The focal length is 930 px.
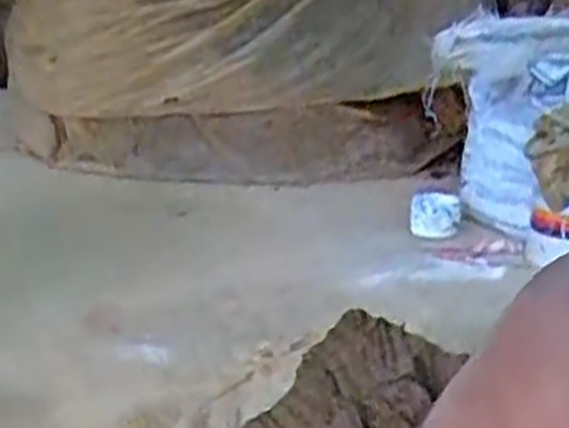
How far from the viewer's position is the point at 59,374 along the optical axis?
47.69 inches

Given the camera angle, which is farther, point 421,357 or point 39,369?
point 39,369

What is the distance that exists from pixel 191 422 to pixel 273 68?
1241mm

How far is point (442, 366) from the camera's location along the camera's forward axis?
0.923 m

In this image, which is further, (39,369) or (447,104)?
(447,104)

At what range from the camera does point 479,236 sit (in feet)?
5.642

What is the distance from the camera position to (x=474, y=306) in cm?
154.4

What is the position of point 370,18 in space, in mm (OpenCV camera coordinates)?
(206, -469, 2241)

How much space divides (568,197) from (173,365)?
2.343ft

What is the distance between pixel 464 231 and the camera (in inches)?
68.98

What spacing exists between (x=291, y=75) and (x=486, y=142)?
1.823 ft

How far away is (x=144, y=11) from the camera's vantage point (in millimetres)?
2243

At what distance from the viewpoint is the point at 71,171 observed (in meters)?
2.507

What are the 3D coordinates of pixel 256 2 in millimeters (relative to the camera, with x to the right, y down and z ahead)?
(-60, -462, 2064)

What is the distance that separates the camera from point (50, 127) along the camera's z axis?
226.9 centimetres

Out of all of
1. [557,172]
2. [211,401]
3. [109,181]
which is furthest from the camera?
[109,181]

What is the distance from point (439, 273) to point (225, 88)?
0.782 meters

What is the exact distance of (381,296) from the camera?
1.573 m

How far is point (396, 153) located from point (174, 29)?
619 millimetres

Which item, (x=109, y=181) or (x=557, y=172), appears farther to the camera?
(x=109, y=181)

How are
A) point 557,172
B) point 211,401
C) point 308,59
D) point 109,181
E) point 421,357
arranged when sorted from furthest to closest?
point 308,59 > point 109,181 > point 557,172 > point 211,401 > point 421,357

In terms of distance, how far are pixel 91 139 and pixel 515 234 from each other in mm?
1165

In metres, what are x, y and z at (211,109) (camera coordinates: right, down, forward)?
(-0.167, -0.240, 2.166)
